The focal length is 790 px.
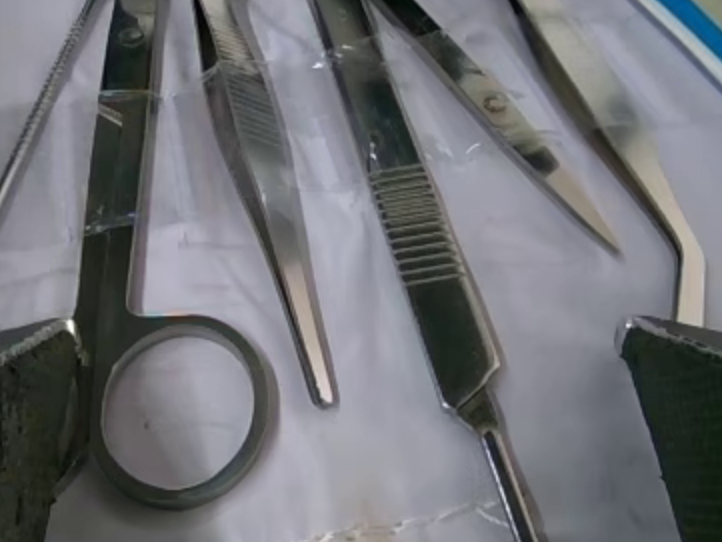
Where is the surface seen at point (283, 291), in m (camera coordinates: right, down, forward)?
(-0.011, 0.003, 0.110)

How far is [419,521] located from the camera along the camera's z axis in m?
0.092

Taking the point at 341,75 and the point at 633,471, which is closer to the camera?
the point at 633,471

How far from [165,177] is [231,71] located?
0.027 meters

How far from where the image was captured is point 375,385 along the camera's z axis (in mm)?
102

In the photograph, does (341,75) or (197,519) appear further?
(341,75)

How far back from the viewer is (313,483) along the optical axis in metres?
0.094

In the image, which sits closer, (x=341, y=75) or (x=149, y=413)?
(x=149, y=413)

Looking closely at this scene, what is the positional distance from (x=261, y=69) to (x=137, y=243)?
0.044 m

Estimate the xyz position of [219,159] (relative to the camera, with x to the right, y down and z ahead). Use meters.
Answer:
(-0.023, -0.018, 0.124)

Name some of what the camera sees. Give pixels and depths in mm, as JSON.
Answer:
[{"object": "instruments", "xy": [295, 207], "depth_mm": 119}]

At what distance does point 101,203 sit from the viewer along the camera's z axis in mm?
118

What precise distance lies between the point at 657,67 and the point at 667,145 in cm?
2.1

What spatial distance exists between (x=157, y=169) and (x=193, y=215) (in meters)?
0.012

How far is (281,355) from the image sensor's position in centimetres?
10.4

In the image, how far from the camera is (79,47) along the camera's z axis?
14.2 cm

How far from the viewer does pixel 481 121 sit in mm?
135

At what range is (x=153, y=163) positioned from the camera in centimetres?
12.3
